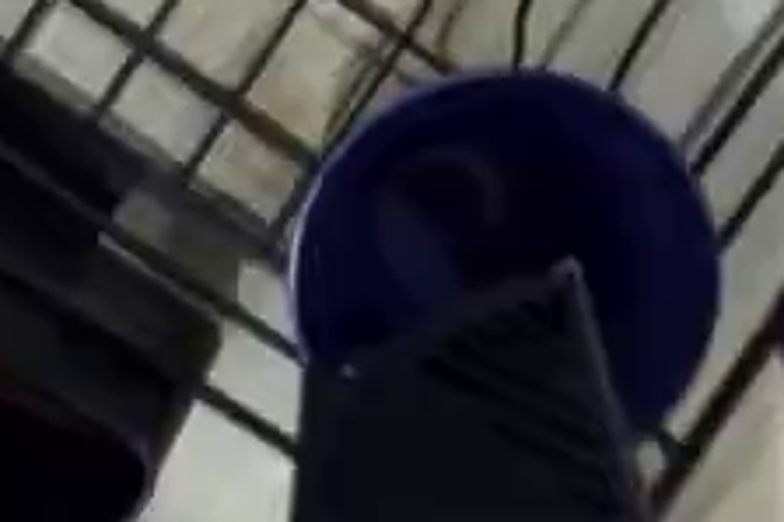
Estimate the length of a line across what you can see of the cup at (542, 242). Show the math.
Physical span: about 7.5 cm
Endpoints: (310, 185), (717, 286)
Apparent span = sqrt((717 - 310)^2 + (286 - 185)^2) = 419 px
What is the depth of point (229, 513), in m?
0.353
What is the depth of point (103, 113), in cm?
33.9
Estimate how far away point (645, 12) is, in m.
0.342
